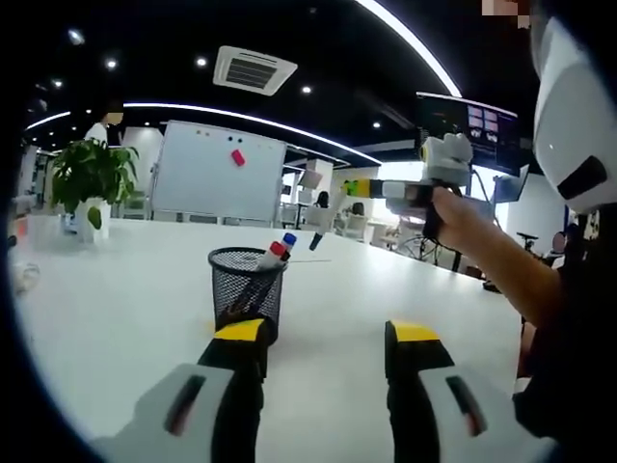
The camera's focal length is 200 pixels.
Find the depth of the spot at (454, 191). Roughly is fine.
The camera is 9 inches from the spot at (454, 191).
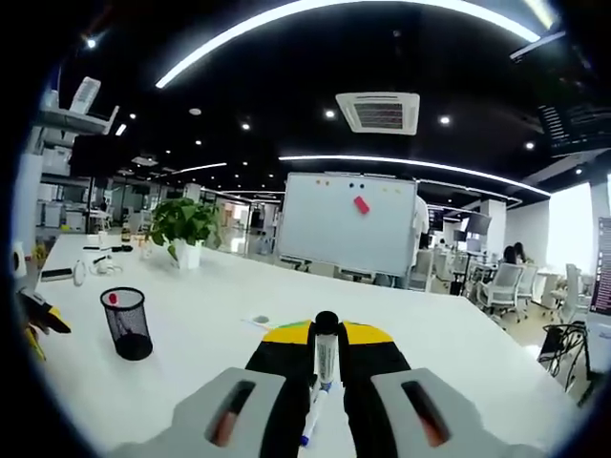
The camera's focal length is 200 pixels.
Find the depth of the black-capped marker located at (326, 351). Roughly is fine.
The camera is 5 inches from the black-capped marker located at (326, 351).
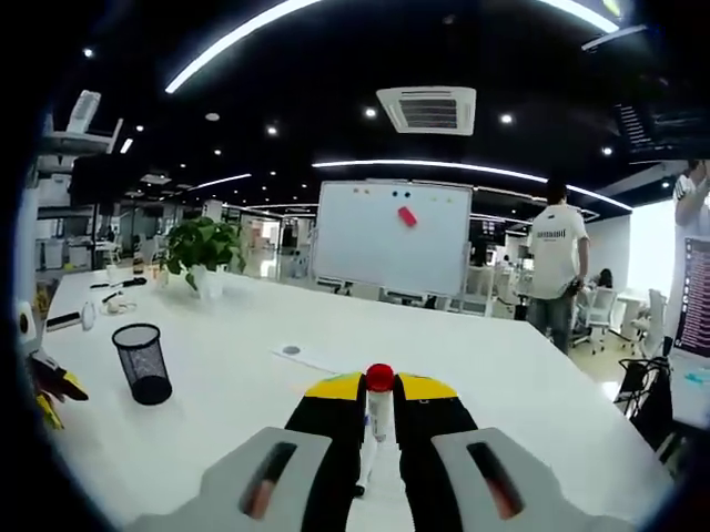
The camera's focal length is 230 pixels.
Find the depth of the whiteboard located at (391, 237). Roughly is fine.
The camera is 51 inches from the whiteboard located at (391, 237).
